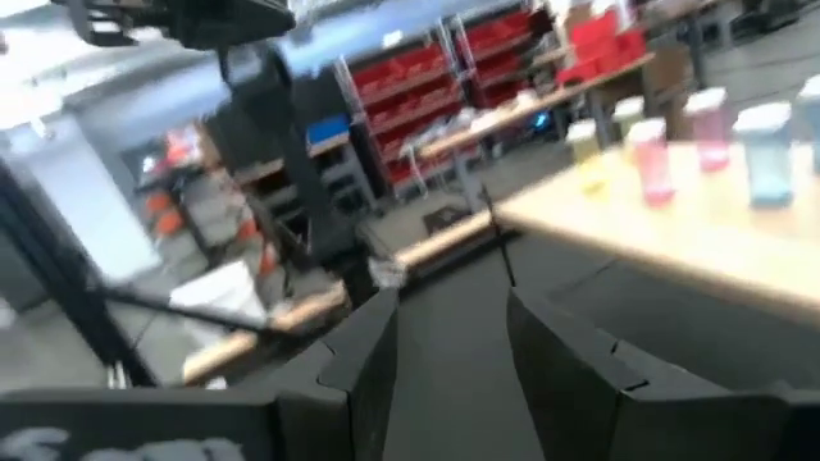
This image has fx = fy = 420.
- Gripper-to-blue bottle at 761,128 alignment offset, please. [centimeters]
- right by 21.9cm, up by 2.5cm
- The white cap at 707,100 - right of the hand or not? Return a boolean.
- true
- Suppose you drive the end effector forward by 14cm. Would you still come up short of the blue bottle at 761,128? Return a boolean.
- true
